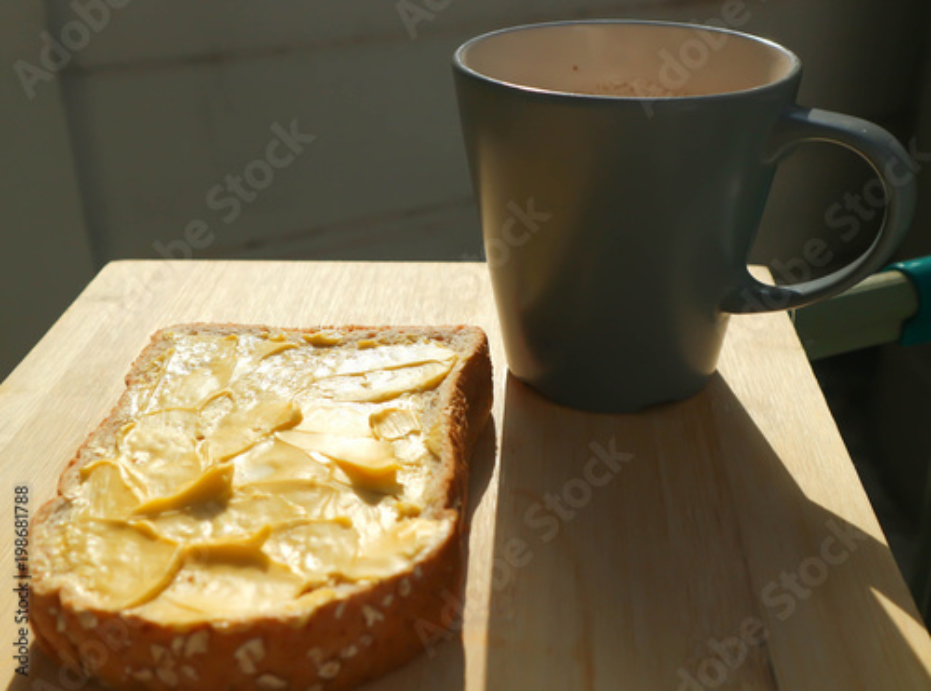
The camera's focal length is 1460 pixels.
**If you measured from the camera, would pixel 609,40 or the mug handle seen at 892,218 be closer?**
Closer: the mug handle seen at 892,218

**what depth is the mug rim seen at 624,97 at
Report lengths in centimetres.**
About 36.1 centimetres from the camera.

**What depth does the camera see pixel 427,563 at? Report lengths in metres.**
Roughly 0.336 metres.

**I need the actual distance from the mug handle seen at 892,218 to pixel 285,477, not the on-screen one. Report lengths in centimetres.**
Around 16.7 centimetres, point to point.

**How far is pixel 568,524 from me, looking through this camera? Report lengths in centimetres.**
Maybe 37.4 centimetres.

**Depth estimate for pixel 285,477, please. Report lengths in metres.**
It's roughly 0.352 metres from the lens.

